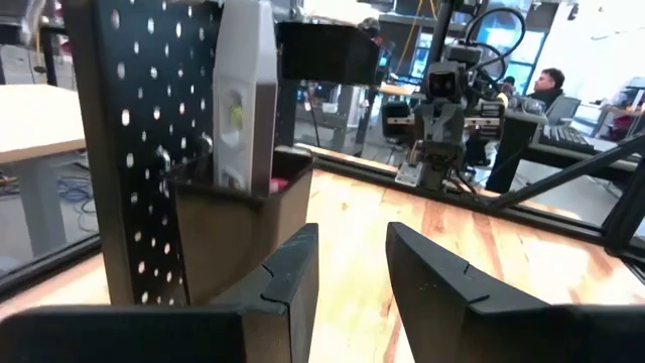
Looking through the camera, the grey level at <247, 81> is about 16.8 cm away.
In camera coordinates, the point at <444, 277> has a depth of 6.8 cm.
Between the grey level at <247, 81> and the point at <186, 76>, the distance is 8.5 cm.
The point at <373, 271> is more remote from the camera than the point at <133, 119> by 24.4 cm.
